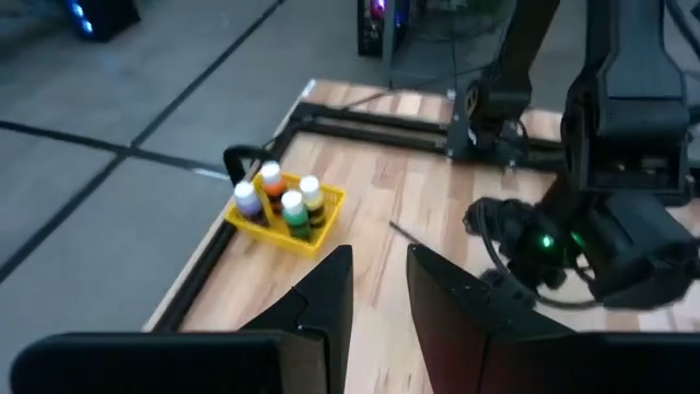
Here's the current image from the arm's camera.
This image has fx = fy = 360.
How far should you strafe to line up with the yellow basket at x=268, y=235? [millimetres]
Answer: Left by 131 mm
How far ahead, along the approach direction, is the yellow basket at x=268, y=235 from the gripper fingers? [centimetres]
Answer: About 36.2 cm
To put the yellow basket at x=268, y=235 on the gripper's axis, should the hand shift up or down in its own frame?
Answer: Down
